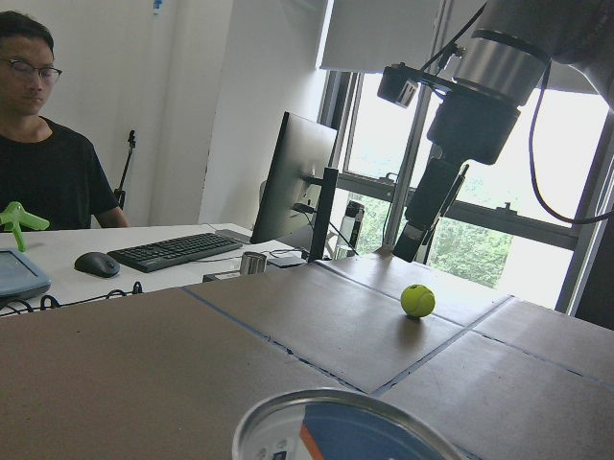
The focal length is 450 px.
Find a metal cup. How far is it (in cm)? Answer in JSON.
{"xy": [252, 261], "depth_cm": 100.1}
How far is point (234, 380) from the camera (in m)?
0.54
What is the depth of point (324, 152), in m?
1.37
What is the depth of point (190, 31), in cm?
241.9
